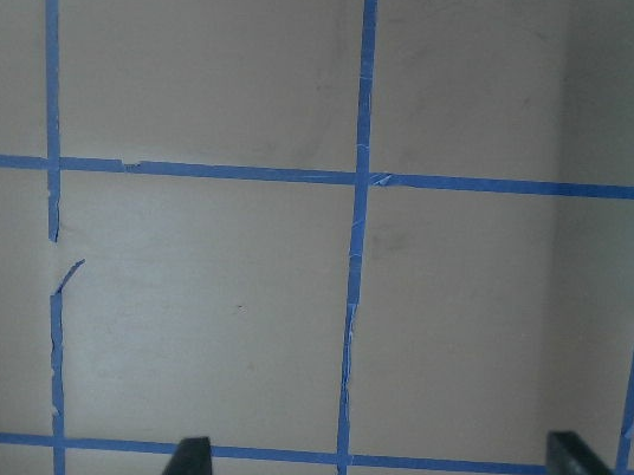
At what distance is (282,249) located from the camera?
44.5 cm

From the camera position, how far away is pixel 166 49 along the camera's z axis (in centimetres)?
42.6

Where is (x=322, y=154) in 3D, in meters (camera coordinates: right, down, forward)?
(0.004, -0.066, 0.431)

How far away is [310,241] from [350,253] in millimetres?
34

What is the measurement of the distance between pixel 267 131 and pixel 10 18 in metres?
0.21

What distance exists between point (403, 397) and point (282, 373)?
0.343 feet

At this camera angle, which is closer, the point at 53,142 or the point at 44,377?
the point at 53,142

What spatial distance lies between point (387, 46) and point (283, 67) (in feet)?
0.27

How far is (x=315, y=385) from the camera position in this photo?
46.0 cm

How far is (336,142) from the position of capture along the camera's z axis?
0.43 metres

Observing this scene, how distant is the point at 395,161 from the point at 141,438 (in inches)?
12.61

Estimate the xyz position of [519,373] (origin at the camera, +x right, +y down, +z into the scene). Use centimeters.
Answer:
(16.9, 11.4, 44.9)

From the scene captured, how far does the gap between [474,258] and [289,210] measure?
15.4 cm

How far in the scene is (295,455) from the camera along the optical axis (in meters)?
0.47

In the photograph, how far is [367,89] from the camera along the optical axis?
1.385 ft

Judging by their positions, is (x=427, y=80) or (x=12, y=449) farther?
(x=12, y=449)

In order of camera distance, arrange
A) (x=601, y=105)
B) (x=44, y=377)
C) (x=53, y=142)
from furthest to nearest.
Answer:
1. (x=44, y=377)
2. (x=53, y=142)
3. (x=601, y=105)

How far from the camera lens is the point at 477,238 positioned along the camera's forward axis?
0.43 metres

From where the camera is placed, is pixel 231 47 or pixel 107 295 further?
pixel 107 295

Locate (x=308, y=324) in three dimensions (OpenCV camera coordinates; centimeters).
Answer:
(-0.7, 7.2, 45.3)

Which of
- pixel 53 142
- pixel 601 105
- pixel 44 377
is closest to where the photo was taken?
pixel 601 105

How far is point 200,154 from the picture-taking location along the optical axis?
437mm

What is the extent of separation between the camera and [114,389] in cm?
47.0
